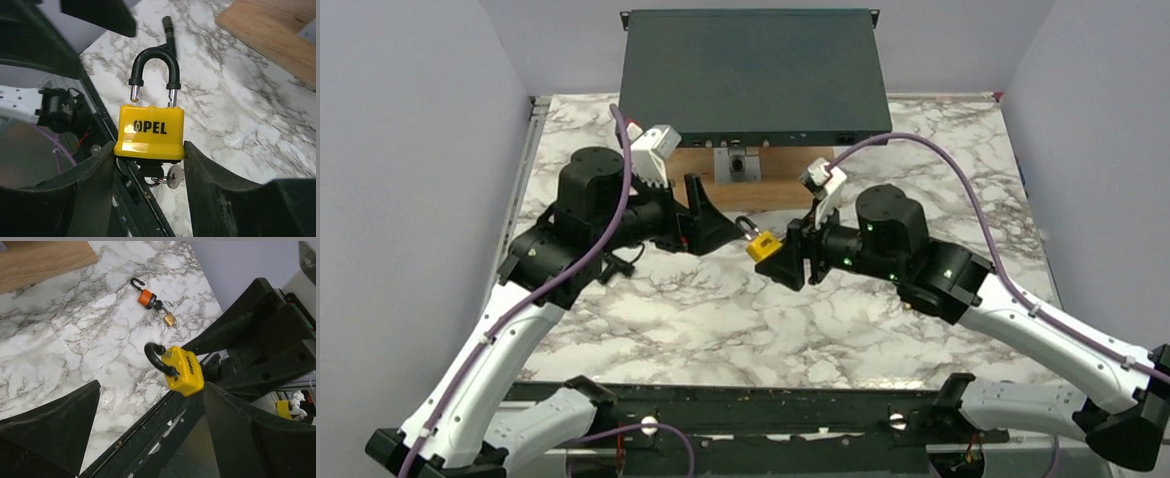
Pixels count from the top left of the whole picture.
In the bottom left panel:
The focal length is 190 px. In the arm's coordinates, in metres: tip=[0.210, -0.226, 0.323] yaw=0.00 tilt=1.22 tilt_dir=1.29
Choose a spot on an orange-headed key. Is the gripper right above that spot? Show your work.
Orange-headed key: pixel (145, 299)
Where the gripper would land: (67, 402)
Error right in the picture ≈ 0.167 m
Error up in the picture ≈ 0.280 m
Picture right, in the arm's axes = (cos(yaw), sin(yaw)) = (cos(0.00), sin(0.00)) = (1.000, 0.000)
Picture up, in the arm's axes = (-sin(yaw), cos(yaw)) = (0.000, 1.000)
Move = error right × picture right + error up × picture up = 0.167 × (1.000, 0.000) + 0.280 × (0.000, 1.000) = (0.167, 0.280) m
Goal = tip + move = (0.210, -0.226) + (0.167, 0.280) = (0.377, 0.054) m
Length of the move = √(0.167² + 0.280²) = 0.326 m
Lined up (within 0.02 m)? 0.326 ≥ 0.02, so no
